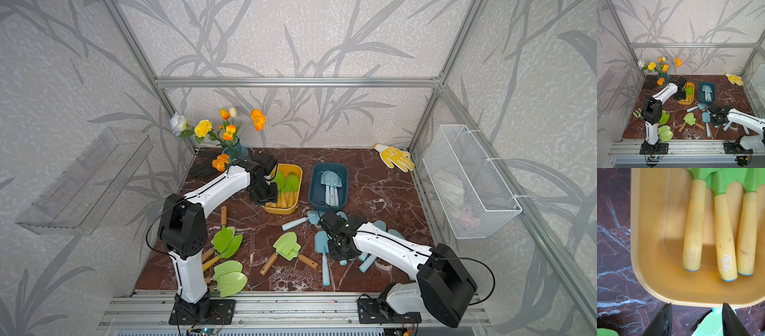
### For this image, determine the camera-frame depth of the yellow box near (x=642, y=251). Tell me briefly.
Its depth is about 4.2 inches.

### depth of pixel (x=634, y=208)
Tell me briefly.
It's about 3.4 inches away.

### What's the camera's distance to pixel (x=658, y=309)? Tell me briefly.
It's about 8.1 inches away.

